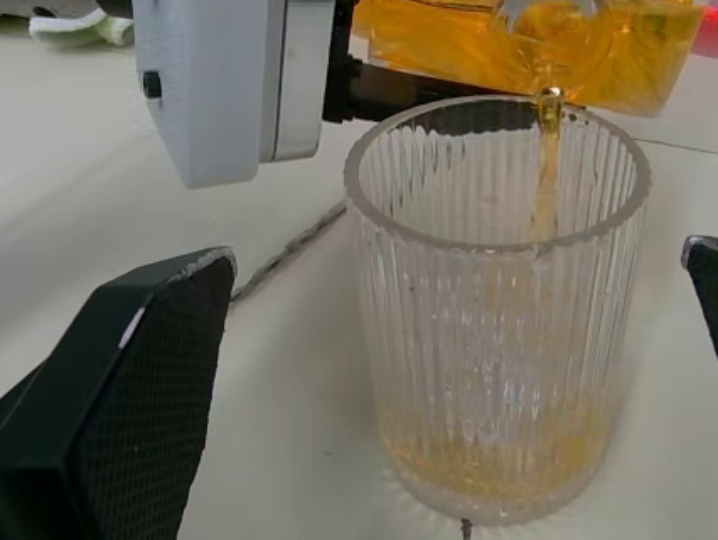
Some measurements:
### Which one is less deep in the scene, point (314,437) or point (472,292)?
point (472,292)

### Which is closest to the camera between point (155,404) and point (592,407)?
point (155,404)

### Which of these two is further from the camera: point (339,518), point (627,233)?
point (339,518)

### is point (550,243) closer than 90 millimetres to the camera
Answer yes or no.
no

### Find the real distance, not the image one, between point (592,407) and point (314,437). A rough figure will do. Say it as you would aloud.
eighty-five millimetres

